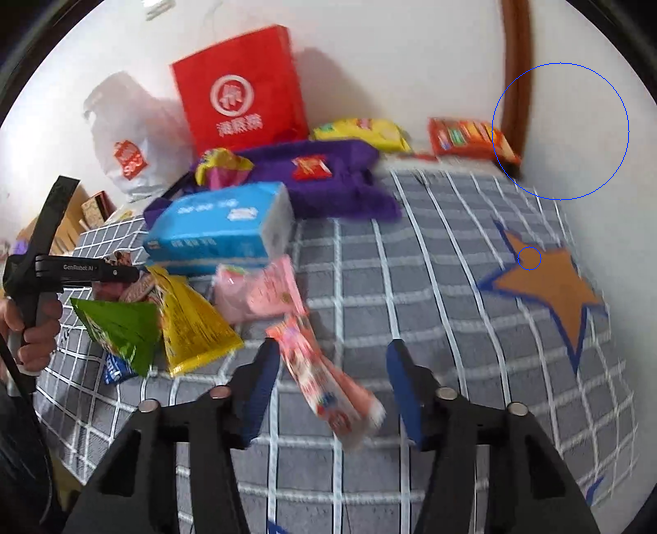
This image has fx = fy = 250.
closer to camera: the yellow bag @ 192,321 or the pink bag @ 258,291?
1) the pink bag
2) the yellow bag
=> 2
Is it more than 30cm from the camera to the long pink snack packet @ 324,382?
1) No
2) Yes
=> 1
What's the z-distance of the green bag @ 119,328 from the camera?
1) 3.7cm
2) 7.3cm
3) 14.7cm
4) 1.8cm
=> 3
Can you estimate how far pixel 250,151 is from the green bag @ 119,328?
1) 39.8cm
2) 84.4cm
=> 1
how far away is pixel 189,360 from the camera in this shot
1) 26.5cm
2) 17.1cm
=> 2
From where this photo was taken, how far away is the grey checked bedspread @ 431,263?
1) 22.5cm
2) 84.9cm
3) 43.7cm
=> 1
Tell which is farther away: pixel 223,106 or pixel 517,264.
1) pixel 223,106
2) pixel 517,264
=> 1
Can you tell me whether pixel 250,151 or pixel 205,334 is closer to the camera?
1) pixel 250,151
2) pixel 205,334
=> 2
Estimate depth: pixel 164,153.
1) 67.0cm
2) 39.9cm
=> 2
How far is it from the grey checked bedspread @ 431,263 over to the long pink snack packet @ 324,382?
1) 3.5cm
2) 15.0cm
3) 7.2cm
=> 2
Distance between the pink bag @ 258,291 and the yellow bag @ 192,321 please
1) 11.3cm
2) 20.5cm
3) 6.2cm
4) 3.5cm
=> 3
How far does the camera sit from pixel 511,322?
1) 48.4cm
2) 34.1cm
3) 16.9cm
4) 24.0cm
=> 3
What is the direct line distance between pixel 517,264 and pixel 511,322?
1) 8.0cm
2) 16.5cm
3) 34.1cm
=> 1
